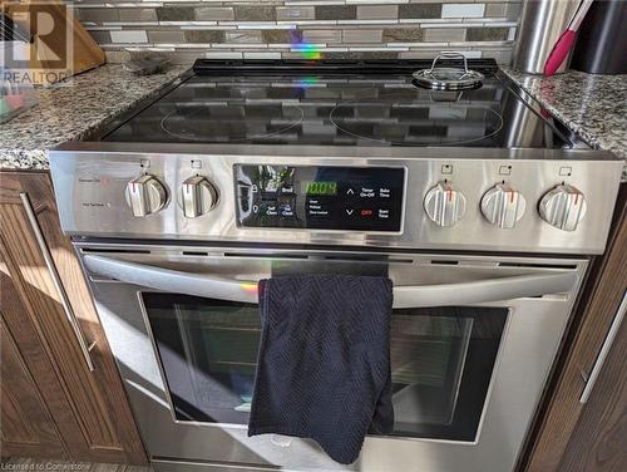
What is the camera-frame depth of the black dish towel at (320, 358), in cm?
76.5
